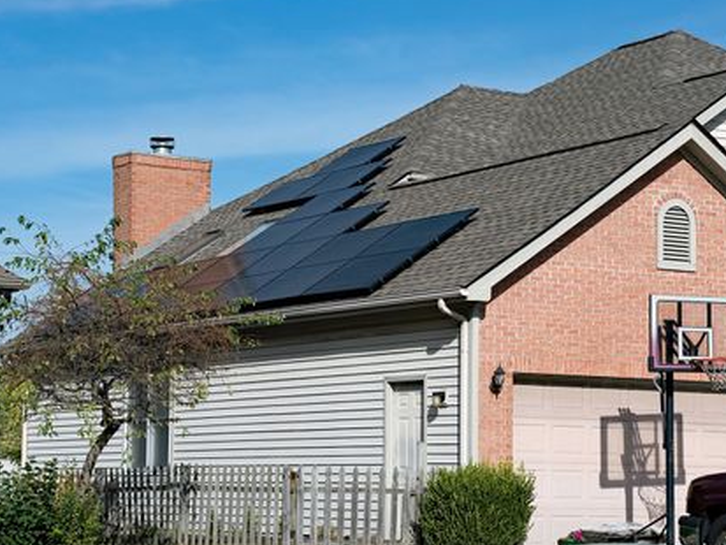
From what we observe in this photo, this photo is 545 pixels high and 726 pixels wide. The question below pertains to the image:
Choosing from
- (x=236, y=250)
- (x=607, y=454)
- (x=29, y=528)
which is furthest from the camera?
(x=236, y=250)

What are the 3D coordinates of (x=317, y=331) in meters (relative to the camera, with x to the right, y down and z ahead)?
(-0.68, 0.88, 25.65)

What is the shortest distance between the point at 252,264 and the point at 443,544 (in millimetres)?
8316

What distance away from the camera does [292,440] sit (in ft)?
85.8

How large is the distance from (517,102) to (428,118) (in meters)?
2.27

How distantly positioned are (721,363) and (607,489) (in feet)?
8.25

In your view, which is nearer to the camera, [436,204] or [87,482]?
[87,482]

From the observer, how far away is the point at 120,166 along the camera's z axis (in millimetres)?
38375

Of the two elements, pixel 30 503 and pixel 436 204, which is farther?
pixel 436 204

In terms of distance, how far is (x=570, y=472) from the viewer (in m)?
23.8

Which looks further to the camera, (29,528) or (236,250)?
(236,250)

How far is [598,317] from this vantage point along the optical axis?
2391 cm

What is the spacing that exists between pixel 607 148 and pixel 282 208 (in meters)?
9.12

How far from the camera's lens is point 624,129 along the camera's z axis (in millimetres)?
29578

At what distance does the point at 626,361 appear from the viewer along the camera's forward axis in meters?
24.1

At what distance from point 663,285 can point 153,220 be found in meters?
16.5

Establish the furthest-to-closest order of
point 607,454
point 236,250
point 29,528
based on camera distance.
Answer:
point 236,250
point 607,454
point 29,528

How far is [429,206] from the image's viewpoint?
1088 inches

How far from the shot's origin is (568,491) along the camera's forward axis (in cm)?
2372

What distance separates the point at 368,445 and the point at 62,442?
10235 millimetres

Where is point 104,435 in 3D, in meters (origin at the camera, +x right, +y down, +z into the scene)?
(-3.42, 2.15, 22.88)

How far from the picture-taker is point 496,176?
2756 centimetres

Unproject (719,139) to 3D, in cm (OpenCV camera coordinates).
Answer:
(597, -222, 2867)
